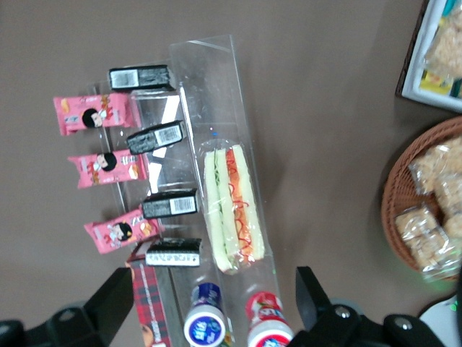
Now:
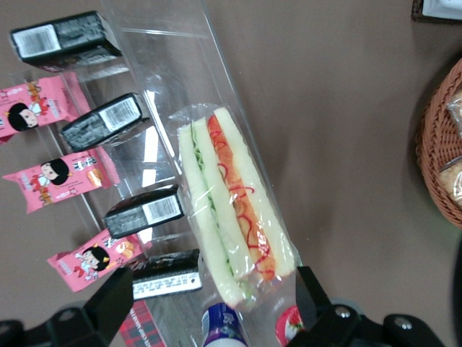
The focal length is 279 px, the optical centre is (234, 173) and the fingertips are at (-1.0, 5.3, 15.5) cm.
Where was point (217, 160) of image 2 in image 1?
[229, 180]
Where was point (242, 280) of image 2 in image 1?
[231, 257]
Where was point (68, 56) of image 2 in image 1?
[141, 89]
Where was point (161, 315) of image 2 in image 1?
[162, 284]
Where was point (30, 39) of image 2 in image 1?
[120, 76]
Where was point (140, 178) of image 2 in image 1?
[165, 178]
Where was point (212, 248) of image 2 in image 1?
[216, 235]
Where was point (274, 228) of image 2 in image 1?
[256, 230]
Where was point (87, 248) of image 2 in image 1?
[117, 222]
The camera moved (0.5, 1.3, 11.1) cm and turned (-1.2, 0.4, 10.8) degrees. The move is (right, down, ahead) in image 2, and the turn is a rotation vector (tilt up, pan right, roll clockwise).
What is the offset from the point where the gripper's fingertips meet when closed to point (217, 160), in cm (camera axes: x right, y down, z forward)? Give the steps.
Match in image 1: (229, 180)
Lens distortion: small, but there's too little parallax to triangulate reliably
Estimated depth ≈ 20.9 cm
Right of the camera = (x - centre x) · depth / focal length = (217 - 234) · 20.9 / 279 = -1.3 cm
Down from the camera = (y - centre y) · depth / focal length = (160 - 173) · 20.9 / 279 = -1.0 cm
From the fingertips = (right, down, depth) - fingertips = (-1.3, -1.0, 20.9) - (-1.0, 5.3, 15.5) = (-0.3, -6.3, 5.4) cm
Between the fingers? no
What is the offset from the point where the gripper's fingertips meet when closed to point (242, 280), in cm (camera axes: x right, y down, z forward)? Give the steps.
Match in image 1: (231, 257)
Lens distortion: small
Without the rotation = (231, 257) rotated by (1.2, -0.4, -10.8) degrees = (244, 250)
Disparity in y = 250 - 280 = -30 px
Pixels from centre = 250 - 173 = 77 px
Depth = (focal length · move down - pixels from centre · move ahead) / disparity = (279 · 1.3 - 77 · 11.1) / (-30) = (362.7 - 854.7) / (-30) = -492 / (-30) = 16.4 cm
Right of the camera = (x - centre x) · depth / focal length = (242 - 234) · 16.4 / 279 = 0.5 cm
Down from the camera = (y - centre y) · depth / focal length = (280 - 173) · 16.4 / 279 = 6.3 cm
From the fingertips = (right, down, depth) - fingertips = (0.5, 6.3, 16.4) - (-1.0, 5.3, 15.5) = (1.5, 1.0, 0.9) cm
Between the fingers? maybe
